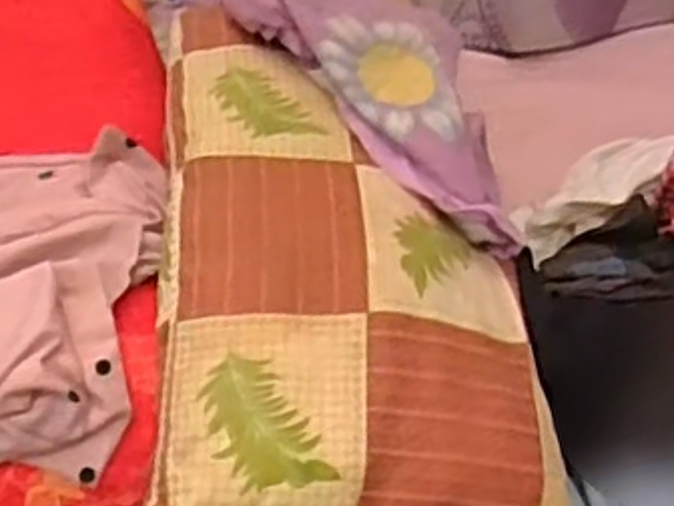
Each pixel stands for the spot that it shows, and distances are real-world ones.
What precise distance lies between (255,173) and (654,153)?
487 millimetres

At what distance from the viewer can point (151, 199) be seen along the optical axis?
3.198 feet

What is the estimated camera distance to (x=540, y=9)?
4.692 ft

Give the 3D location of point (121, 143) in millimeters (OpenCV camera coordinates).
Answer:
(-194, -98, 1013)

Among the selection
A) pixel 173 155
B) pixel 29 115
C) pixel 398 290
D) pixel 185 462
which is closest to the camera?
pixel 185 462

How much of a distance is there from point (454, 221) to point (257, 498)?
12.70 inches

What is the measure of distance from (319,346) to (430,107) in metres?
0.265

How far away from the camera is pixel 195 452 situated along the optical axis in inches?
30.83

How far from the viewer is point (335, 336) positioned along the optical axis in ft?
2.725

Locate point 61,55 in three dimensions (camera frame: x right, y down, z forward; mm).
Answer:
(-280, -201, 1149)

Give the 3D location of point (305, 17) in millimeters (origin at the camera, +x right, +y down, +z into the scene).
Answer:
(-27, -209, 999)

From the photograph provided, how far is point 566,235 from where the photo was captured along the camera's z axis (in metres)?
1.204

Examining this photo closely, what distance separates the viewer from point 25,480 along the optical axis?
0.869 m

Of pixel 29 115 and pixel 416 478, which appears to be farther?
pixel 29 115

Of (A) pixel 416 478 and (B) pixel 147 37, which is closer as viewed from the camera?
(A) pixel 416 478

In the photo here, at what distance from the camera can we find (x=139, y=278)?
928 millimetres

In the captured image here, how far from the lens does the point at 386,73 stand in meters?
0.978

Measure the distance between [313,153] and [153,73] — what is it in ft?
0.898

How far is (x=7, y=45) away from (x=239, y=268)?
0.438 meters

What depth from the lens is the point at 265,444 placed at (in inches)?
30.61

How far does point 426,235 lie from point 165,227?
0.216 m

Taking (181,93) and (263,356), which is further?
(181,93)

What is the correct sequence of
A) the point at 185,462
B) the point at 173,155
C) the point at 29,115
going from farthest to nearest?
the point at 29,115
the point at 173,155
the point at 185,462
